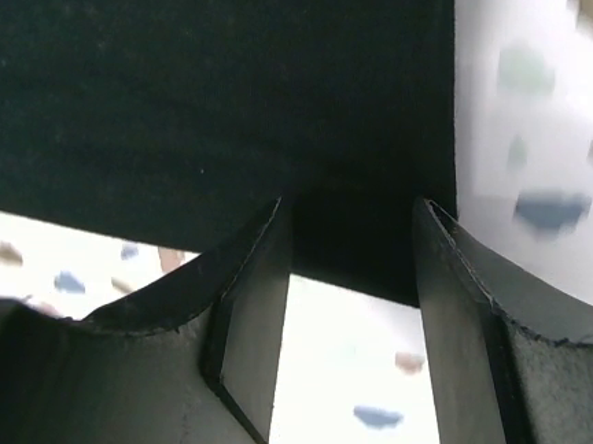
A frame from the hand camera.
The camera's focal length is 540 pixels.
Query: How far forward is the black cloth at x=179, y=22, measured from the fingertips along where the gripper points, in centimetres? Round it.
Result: 5 cm
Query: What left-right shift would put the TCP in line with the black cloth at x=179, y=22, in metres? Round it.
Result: left by 0.05 m
